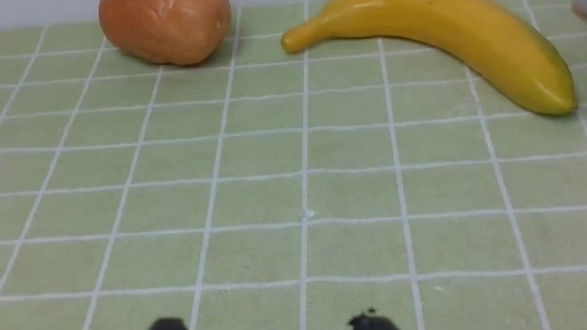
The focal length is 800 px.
Input: Please tell me whether the spot at pixel (486, 16) or the spot at pixel (39, 1) is farther from the camera.
[A] the spot at pixel (486, 16)
[B] the spot at pixel (39, 1)
Output: [B]
Input: Distance of the spot at pixel (110, 77) from the lens?
[A] 23.5 centimeters
[B] 49.5 centimeters
Output: [B]
Input: distance from camera to the spot at pixel (84, 244)?
[A] 37.2 centimeters
[B] 52.6 centimeters
Output: [A]
